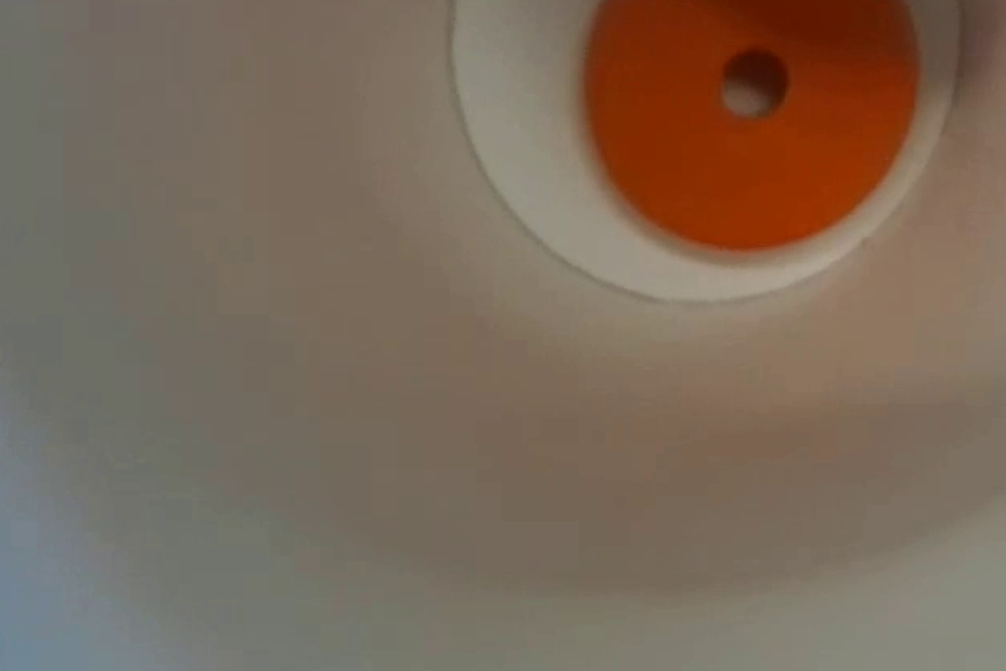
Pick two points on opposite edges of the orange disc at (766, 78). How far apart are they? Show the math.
Actual size ≈ 3.8 cm
Edge pixels: (586, 78), (918, 78)
Apparent size = 918 − 586 = 332 px
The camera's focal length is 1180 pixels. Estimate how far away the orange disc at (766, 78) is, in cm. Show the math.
Distance from the camera = focal length × actual size ÷ apparent size = 1180 × 3.8 ÷ 332 = 13.5 cm
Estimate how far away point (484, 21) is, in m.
0.137
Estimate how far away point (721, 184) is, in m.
0.139
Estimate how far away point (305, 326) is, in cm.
8.7
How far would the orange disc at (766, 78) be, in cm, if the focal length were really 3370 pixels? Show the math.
Distance from the camera = focal length × actual size ÷ apparent size = 3370 × 3.8 ÷ 332 = 38.6 cm
